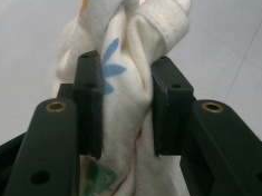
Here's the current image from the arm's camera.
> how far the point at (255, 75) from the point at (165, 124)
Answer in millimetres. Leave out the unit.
198
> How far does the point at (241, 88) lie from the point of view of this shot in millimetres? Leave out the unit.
236
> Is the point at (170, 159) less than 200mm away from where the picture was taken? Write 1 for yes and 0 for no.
1
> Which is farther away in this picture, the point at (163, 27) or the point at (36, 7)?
point at (36, 7)
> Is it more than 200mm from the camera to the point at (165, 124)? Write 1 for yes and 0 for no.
0
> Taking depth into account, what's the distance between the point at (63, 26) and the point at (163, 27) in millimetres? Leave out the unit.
136
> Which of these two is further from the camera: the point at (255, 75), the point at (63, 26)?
point at (255, 75)
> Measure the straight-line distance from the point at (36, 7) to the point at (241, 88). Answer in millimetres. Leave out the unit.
201
